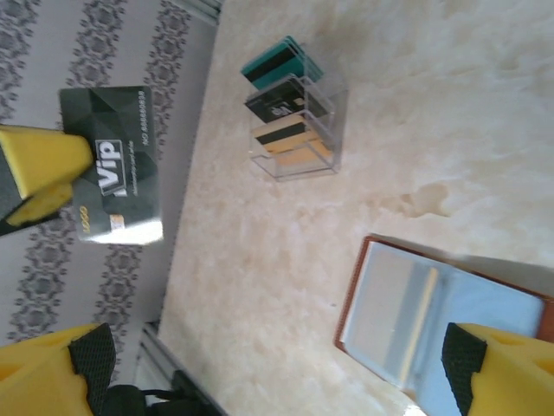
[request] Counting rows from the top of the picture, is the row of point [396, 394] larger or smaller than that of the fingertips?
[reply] Larger.
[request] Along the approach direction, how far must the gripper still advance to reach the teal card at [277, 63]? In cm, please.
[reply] 32.5 centimeters.
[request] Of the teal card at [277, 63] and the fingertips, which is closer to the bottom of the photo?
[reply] The fingertips.
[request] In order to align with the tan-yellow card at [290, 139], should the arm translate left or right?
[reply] Right.
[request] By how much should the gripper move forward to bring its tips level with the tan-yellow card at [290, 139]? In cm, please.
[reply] 29.5 centimeters.
